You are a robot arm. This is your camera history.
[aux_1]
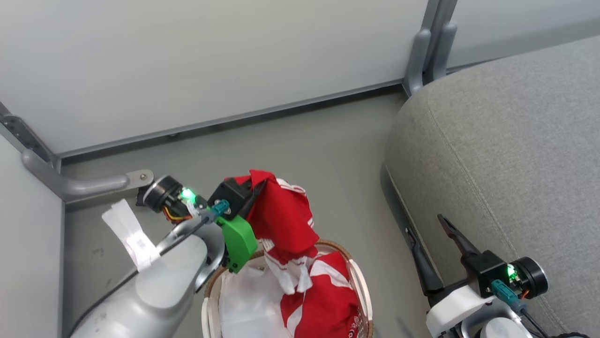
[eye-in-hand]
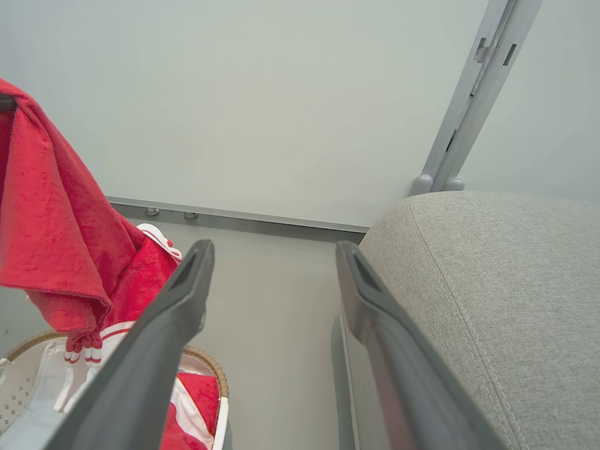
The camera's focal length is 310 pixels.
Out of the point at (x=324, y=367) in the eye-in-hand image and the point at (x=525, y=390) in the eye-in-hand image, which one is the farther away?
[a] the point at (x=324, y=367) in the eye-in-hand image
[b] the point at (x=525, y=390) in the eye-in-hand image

a

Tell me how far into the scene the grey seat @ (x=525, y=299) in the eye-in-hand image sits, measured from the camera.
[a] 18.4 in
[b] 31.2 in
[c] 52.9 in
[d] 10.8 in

d

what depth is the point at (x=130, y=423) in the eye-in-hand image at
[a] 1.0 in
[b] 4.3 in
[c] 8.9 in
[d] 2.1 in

d

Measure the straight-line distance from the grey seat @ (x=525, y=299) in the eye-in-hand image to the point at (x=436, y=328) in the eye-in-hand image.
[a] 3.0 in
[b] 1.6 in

a

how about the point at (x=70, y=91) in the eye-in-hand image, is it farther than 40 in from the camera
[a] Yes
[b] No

b

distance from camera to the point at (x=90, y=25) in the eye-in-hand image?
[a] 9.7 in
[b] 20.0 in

b

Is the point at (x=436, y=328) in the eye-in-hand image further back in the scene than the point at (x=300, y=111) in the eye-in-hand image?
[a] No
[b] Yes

a

